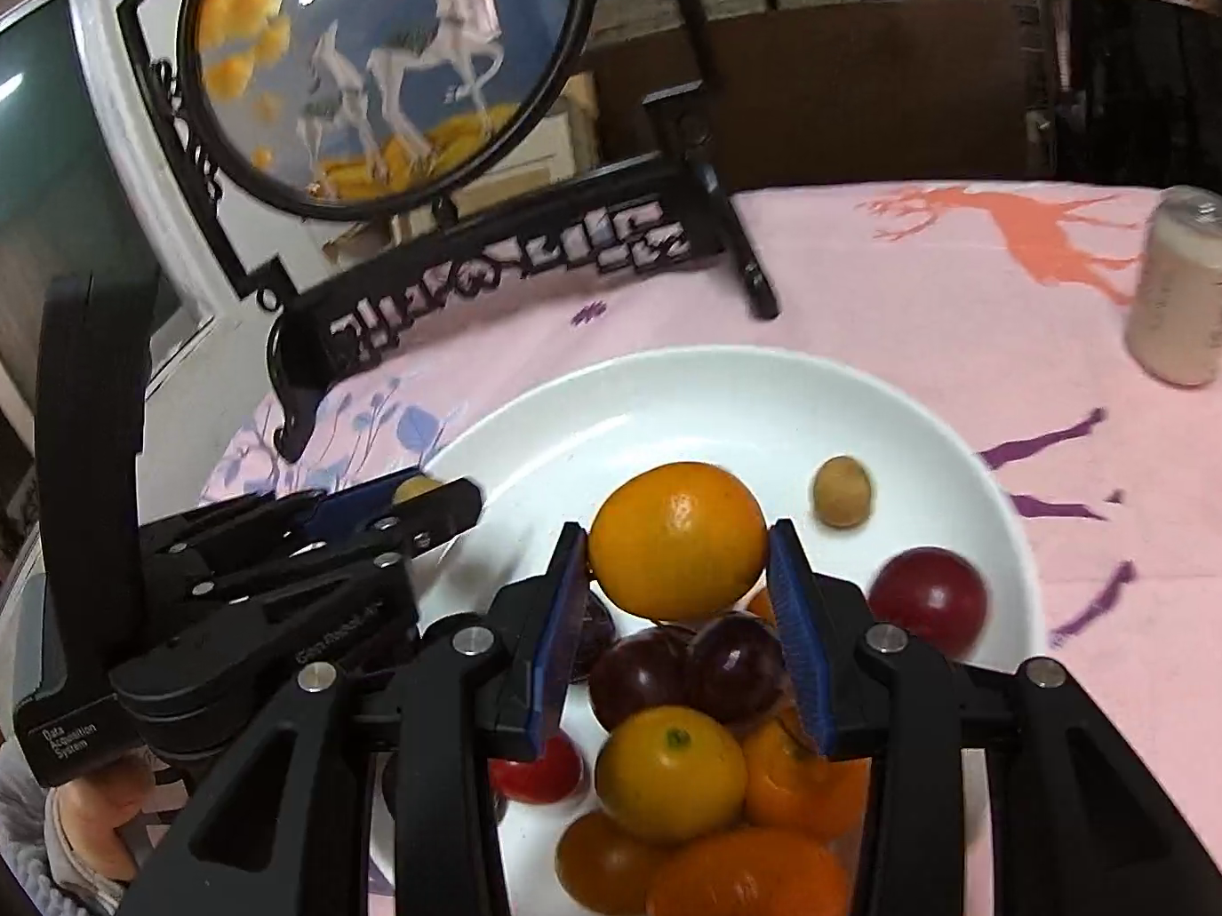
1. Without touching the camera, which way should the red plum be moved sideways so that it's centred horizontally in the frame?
Left
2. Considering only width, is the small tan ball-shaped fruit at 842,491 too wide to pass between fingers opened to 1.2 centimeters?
Yes
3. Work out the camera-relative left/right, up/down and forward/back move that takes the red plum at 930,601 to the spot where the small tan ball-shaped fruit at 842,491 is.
Left by 1.2 centimeters, up by 2.3 centimeters, forward by 5.6 centimeters
